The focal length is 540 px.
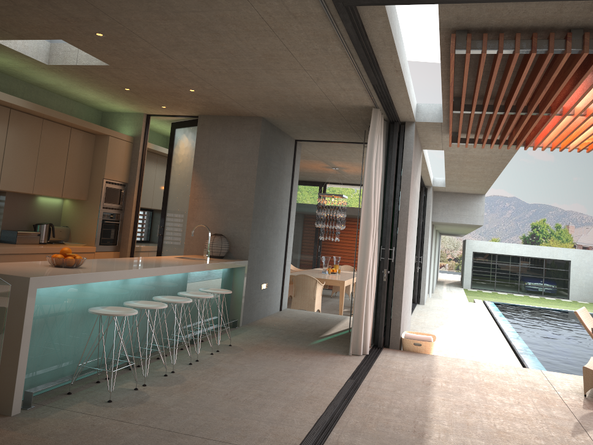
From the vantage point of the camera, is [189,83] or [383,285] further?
[383,285]

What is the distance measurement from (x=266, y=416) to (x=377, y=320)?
326 cm

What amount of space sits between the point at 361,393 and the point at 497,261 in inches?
1102

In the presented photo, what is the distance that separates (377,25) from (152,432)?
127 inches

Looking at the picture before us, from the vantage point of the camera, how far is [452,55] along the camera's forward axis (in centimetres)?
391

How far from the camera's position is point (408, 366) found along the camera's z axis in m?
6.16

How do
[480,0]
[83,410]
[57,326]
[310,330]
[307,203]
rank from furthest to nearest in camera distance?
[307,203]
[310,330]
[57,326]
[83,410]
[480,0]

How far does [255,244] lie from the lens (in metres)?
7.87

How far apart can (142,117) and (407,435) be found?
6107 mm

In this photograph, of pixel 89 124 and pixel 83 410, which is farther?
pixel 89 124

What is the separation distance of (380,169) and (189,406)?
3.77 m

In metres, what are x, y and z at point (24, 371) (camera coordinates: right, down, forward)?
(-1.82, 0.99, 3.73)

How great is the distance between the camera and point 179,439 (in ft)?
11.6

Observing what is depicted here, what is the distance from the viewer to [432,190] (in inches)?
617

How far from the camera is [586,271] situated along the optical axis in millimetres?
29410

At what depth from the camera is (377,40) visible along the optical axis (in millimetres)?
4270

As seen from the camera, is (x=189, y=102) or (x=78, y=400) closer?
(x=78, y=400)

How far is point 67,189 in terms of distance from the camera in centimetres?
727

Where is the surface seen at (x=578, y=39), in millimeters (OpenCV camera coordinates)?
(1974, -1277, 3676)

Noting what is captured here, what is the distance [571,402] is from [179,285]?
163 inches

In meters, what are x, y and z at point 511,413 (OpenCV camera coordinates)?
(1.85, 1.63, 4.77)

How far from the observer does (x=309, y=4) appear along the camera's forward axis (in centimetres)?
369

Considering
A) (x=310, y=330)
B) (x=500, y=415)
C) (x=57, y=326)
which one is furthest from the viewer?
(x=310, y=330)
